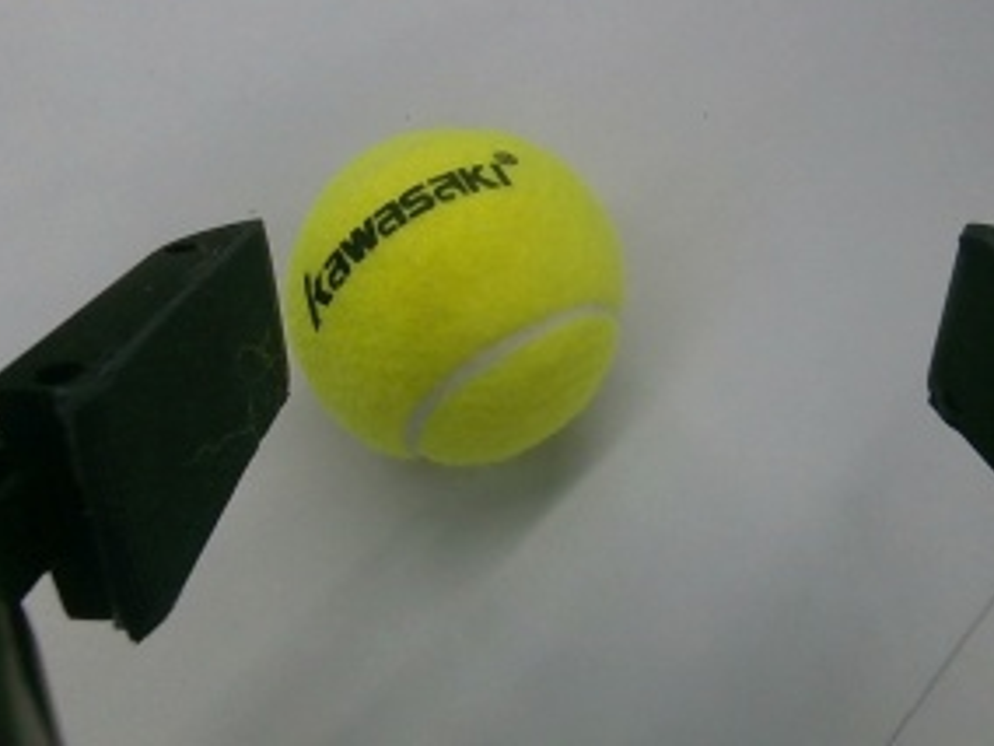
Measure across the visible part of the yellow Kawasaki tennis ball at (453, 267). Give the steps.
True span ≈ 6.1 cm
Edge pixels: (453, 131), (453, 464)
Apparent span = 464 − 131 = 333 px
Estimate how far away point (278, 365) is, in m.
0.095
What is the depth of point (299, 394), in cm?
17.5
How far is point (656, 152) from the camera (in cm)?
21.3
